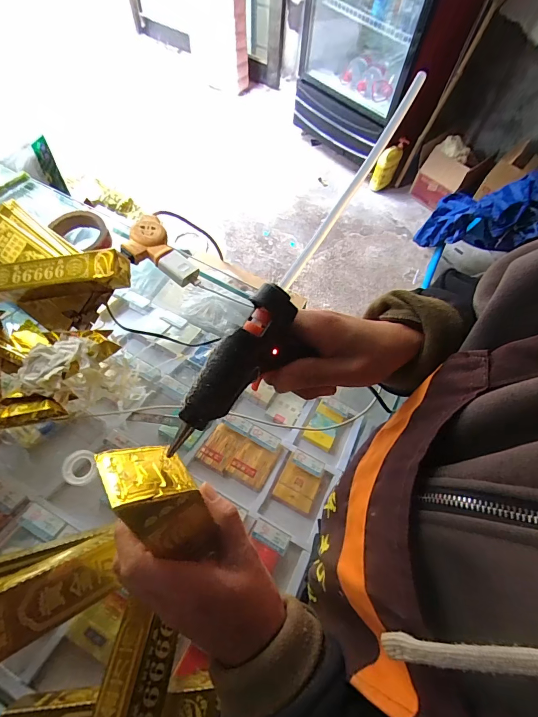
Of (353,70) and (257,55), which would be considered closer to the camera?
(353,70)

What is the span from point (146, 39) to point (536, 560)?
2740mm

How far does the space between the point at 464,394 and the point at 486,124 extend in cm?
206.6

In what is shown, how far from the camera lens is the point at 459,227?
1.431m

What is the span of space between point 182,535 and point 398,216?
195.7cm

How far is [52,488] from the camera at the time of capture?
519mm

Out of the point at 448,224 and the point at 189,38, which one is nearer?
the point at 448,224

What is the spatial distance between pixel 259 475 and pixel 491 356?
43.7 centimetres

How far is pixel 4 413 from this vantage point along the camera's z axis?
46.3 cm

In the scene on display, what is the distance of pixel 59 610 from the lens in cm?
27.8

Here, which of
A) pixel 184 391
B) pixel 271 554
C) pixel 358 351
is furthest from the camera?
pixel 184 391

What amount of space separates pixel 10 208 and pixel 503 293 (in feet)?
2.244

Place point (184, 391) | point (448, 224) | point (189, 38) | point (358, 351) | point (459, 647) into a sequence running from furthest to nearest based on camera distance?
point (189, 38), point (448, 224), point (184, 391), point (358, 351), point (459, 647)

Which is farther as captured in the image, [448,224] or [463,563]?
[448,224]

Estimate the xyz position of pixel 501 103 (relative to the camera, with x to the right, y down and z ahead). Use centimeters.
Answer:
(105.6, -115.5, 165.8)

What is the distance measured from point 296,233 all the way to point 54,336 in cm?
147.7

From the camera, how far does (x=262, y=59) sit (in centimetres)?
204.0

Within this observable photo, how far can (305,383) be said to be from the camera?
0.257 meters

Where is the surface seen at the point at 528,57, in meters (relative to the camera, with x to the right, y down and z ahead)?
(1.068, -1.241, 1.507)

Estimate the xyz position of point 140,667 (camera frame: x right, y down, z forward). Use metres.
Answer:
(-0.110, 0.267, 0.315)

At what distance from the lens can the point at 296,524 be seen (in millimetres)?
561

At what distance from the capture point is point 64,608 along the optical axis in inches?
11.06

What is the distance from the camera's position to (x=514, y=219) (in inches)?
47.04
